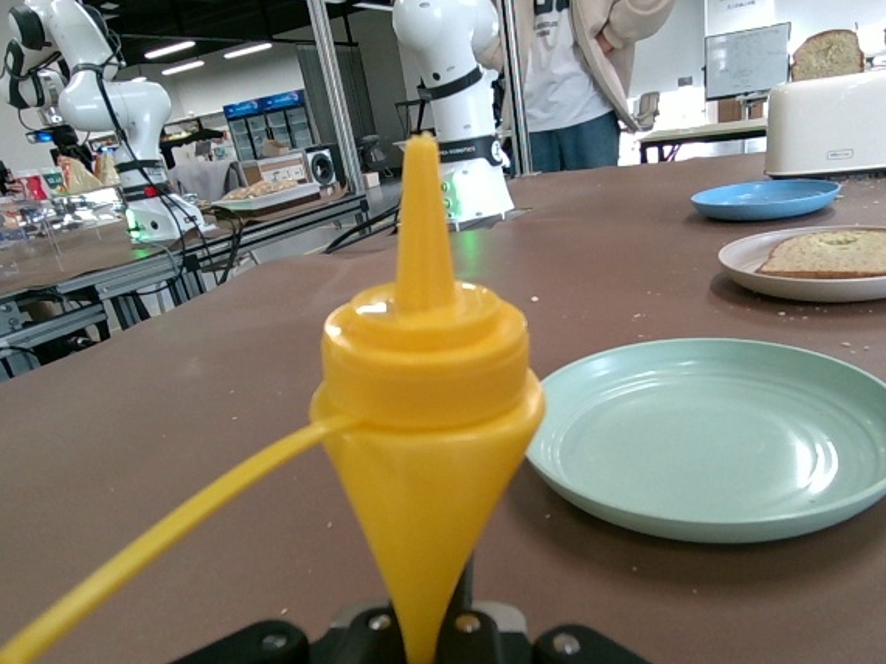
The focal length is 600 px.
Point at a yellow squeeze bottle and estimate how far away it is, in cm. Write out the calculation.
Position in the image: (432, 388)
Edge pixels: (332, 462), (542, 394)
Size in pixels = sqrt((542 - 332)^2 + (462 - 394)^2) = 221 px
Real size ≈ 3.8 cm
Distance = focal length * real size / size in pixels = 600 * 3.8 / 221 = 10.3 cm
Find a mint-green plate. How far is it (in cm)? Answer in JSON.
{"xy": [703, 439], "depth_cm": 33.5}
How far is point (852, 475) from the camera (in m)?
0.280
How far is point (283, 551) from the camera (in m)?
0.303
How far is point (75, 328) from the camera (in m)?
1.309
